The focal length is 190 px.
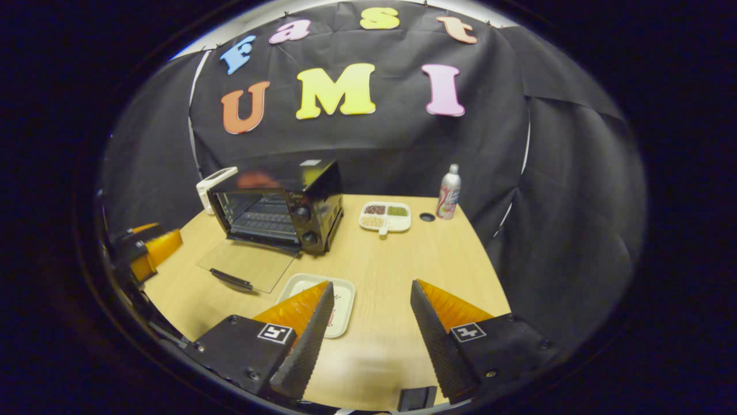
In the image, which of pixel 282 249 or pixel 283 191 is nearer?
pixel 283 191

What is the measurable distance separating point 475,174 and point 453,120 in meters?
0.286

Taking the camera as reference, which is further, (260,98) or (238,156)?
(238,156)

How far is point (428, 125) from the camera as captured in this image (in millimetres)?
629

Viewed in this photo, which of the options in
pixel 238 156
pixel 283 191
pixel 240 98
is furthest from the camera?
pixel 238 156

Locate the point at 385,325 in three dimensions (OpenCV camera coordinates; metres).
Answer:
(0.026, 0.228, 0.266)

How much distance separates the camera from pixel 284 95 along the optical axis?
604mm

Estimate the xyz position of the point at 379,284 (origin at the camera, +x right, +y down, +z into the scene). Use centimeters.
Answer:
(1.8, 17.2, 35.6)

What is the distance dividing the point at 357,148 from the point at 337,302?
2.082 ft

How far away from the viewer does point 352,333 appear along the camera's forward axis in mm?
253

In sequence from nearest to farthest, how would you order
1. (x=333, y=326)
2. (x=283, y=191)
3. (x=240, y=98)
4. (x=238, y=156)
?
1. (x=333, y=326)
2. (x=283, y=191)
3. (x=240, y=98)
4. (x=238, y=156)

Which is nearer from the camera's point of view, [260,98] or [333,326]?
[333,326]

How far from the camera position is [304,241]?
1.281 ft

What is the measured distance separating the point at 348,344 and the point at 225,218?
0.493 m

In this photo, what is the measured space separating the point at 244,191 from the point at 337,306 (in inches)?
14.05

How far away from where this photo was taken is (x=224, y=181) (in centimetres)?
41.6

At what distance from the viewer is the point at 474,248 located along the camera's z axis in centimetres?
42.9

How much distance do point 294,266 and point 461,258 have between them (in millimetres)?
413

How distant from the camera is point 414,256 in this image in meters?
0.427

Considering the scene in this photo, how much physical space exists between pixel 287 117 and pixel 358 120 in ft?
1.101

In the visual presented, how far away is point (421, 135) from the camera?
654 mm

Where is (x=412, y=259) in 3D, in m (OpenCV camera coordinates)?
(0.100, 0.128, 0.418)

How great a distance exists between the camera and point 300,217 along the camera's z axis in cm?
36.2
